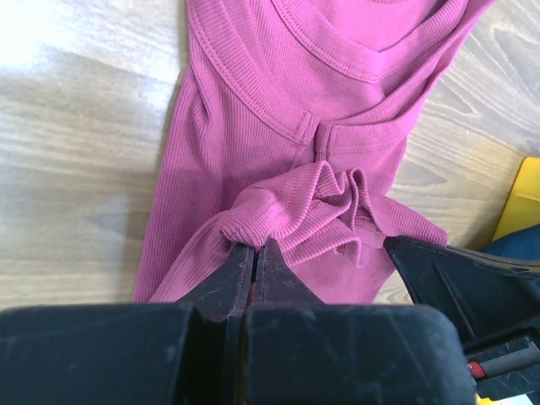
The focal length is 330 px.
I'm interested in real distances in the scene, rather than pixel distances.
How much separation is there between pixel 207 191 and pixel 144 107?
57 mm

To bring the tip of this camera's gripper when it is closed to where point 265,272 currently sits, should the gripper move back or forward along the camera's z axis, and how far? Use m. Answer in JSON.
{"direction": "back", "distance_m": 0.051}

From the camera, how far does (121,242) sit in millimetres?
187

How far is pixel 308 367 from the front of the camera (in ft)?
0.10

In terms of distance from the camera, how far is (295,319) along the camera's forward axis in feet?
0.11

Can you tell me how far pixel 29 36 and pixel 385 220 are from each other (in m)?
0.21

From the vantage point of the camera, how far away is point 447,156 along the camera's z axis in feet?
1.08

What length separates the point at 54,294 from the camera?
6.95 inches

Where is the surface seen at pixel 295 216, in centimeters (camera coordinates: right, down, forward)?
(1.1, 0.4, 15.4)

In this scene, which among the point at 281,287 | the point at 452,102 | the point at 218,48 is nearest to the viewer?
the point at 281,287

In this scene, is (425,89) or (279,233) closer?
(279,233)

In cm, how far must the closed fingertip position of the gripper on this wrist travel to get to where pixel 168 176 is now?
7.1

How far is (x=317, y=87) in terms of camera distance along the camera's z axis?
0.709 ft

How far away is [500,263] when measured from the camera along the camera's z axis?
0.19 metres

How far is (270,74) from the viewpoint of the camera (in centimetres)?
19.5

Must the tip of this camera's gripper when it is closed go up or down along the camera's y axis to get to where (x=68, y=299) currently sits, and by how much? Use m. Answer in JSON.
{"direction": "down", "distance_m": 0.035}

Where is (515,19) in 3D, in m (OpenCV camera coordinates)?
(0.235, -0.181, 0.316)

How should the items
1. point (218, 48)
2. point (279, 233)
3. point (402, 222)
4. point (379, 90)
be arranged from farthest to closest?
point (379, 90) → point (402, 222) → point (218, 48) → point (279, 233)

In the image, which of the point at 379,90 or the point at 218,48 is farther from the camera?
the point at 379,90

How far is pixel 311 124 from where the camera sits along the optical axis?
8.45 inches

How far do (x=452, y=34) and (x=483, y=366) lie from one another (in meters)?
0.22

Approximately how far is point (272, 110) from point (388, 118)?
10.2 cm

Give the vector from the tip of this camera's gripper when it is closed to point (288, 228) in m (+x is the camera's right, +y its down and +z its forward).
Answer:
(0.013, -0.007, 0.001)

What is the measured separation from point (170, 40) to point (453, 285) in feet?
0.69

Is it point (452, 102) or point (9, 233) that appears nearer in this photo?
point (9, 233)

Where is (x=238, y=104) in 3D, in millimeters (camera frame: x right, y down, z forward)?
(-19, -58, 185)

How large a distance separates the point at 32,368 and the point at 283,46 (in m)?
0.20
